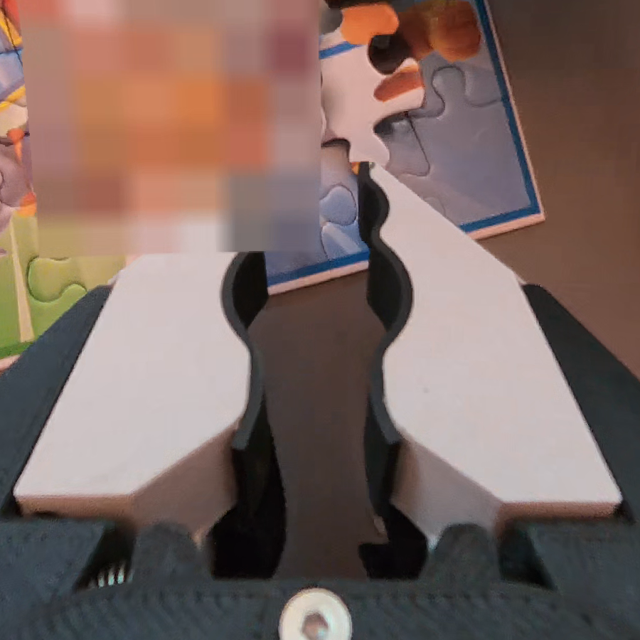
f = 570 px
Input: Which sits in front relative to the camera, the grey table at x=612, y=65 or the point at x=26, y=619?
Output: point at x=26, y=619
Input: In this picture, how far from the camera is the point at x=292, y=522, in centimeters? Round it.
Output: 16
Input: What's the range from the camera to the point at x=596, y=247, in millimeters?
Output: 171
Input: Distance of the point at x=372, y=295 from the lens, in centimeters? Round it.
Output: 11
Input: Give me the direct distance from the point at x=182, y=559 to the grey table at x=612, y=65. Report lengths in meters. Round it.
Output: 0.18
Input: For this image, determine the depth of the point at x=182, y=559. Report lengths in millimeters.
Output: 62
